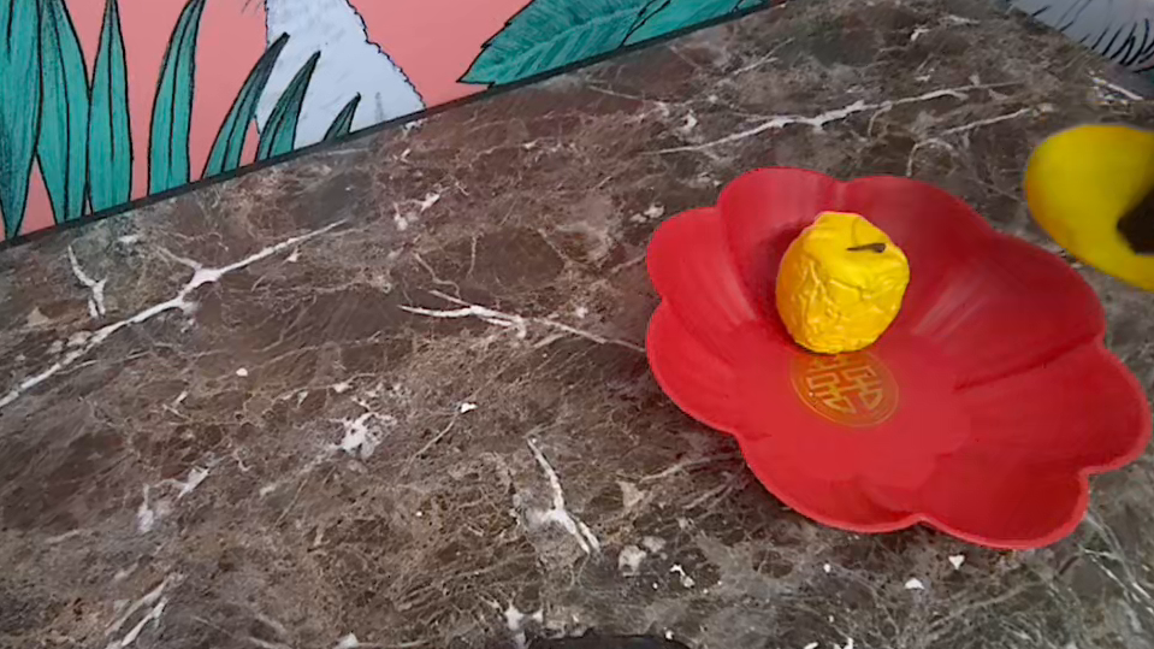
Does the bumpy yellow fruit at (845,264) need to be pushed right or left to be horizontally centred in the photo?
left
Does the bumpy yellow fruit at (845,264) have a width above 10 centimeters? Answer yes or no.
no
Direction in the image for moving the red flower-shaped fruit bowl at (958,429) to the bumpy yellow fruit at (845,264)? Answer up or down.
up
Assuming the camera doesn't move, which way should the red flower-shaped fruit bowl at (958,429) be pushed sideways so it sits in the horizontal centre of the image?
left
